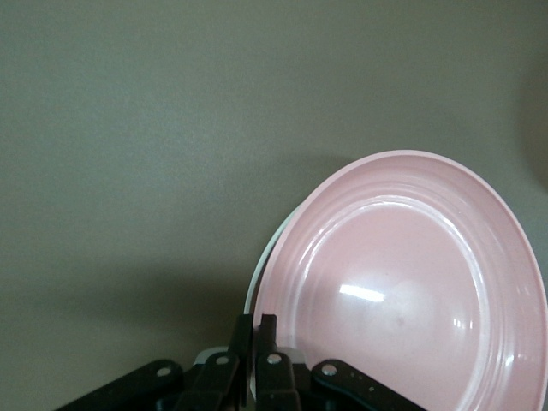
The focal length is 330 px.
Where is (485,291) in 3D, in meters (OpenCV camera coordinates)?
(0.122, 0.048, 0.193)

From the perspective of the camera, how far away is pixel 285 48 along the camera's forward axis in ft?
0.71

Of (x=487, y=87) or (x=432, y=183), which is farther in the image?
(x=487, y=87)

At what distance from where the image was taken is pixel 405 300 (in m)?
0.19

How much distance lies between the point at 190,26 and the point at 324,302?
18.4cm

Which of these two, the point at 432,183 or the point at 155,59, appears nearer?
the point at 432,183

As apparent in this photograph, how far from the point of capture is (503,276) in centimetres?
18.9

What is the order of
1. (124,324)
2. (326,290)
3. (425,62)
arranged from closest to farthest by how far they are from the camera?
(326,290), (124,324), (425,62)

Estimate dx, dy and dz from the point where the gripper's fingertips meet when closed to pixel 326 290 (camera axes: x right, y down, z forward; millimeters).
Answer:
(37, -20, 10)

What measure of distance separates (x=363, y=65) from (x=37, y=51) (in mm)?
201

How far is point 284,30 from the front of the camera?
21.7 centimetres

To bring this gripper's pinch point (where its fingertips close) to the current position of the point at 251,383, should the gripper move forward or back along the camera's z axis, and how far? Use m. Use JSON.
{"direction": "back", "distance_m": 0.023}

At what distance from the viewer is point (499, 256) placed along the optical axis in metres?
0.19

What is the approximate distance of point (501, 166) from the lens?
245mm

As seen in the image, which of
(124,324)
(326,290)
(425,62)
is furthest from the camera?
(425,62)

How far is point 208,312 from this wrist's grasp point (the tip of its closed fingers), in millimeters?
52

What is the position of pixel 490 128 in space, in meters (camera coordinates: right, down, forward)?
(0.158, -0.060, 0.244)

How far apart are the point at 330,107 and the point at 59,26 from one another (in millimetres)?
170

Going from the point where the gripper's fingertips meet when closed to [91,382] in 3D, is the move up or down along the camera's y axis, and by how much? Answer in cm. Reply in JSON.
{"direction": "down", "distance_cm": 3.9}

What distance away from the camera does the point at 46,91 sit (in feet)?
0.62

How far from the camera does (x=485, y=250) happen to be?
0.19m

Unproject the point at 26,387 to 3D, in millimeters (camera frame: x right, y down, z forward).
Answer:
(-141, 101, 186)

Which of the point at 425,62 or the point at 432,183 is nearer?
the point at 432,183

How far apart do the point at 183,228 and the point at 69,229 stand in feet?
0.21

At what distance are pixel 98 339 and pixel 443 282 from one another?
8.05 inches

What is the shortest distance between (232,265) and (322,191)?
0.08 metres

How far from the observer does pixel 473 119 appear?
242 mm
